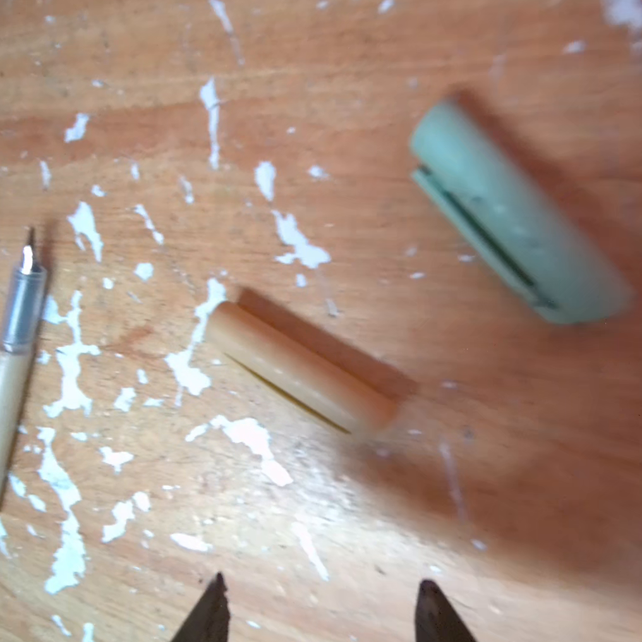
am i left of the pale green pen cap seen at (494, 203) yes
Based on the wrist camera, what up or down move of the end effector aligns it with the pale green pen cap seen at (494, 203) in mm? up by 74 mm
